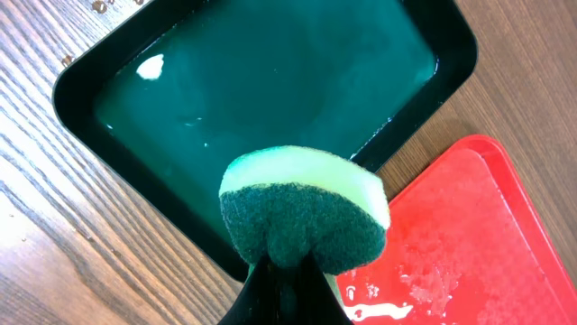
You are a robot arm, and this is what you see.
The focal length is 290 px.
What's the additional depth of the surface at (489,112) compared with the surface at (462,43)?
Approx. 59mm
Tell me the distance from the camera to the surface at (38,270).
Approx. 207mm
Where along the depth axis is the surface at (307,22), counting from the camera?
Approx. 239mm
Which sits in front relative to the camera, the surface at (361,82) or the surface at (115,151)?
The surface at (115,151)
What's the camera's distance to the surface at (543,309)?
Approx. 350mm
